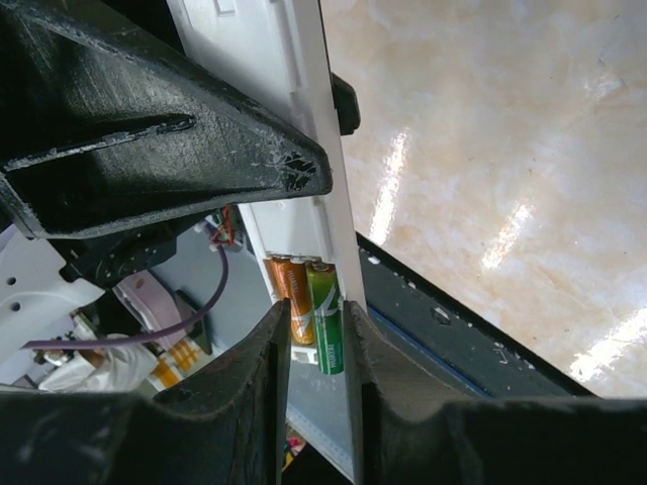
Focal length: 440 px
The orange battery seen at (x=296, y=299) appears at a camera distance of 15 cm.
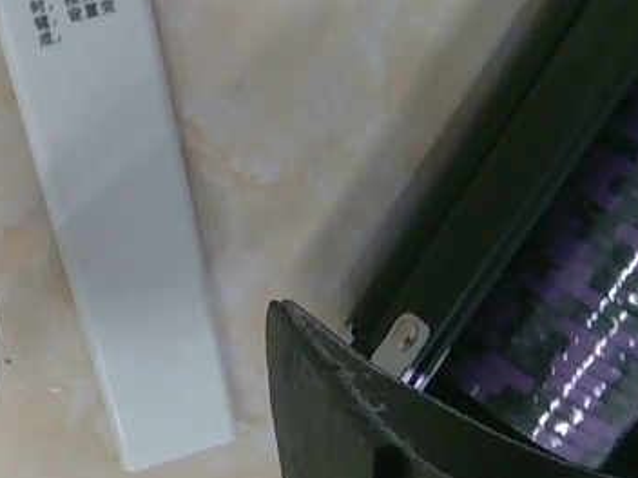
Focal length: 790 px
Point (x=162, y=91) appears at a camera distance of 15 cm.
